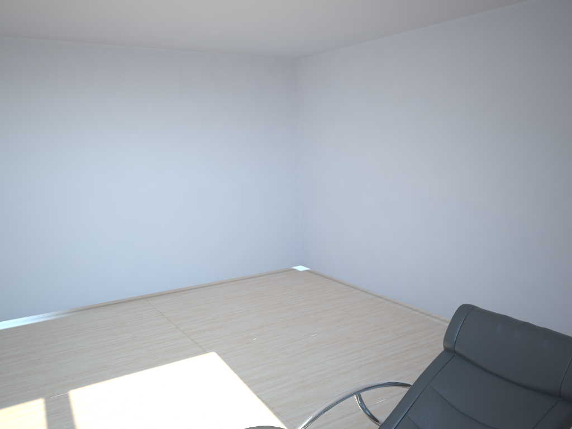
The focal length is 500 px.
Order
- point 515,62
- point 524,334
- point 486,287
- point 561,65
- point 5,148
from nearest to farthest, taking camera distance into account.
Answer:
point 524,334, point 561,65, point 515,62, point 486,287, point 5,148

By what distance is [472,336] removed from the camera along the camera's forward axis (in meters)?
2.58

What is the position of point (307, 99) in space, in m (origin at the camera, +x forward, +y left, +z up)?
(6.67, -0.29, 1.55)

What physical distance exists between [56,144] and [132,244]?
1.40 meters

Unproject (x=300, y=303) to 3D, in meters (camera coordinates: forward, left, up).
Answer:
(5.69, -0.16, -1.02)

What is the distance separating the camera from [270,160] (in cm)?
673

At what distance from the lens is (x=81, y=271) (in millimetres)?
5577

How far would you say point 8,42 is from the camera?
494 cm

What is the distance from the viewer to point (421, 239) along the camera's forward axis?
205 inches

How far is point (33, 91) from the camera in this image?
16.8 feet

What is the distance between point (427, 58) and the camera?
4.91 metres

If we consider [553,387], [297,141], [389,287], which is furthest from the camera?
[297,141]

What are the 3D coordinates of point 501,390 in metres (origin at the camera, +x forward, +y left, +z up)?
(2.35, -1.02, -0.84)

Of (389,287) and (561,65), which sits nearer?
(561,65)

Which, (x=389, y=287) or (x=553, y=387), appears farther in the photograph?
(x=389, y=287)

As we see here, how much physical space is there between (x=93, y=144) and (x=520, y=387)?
15.7 feet

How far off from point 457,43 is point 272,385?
3.46 metres

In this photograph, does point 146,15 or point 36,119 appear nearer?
point 146,15

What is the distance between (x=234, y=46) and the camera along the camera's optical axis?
5.71 metres

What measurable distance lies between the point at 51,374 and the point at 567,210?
14.3 ft

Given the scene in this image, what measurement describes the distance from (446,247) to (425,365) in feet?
4.36

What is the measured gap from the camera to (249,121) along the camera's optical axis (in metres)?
6.50

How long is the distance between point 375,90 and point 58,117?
346cm
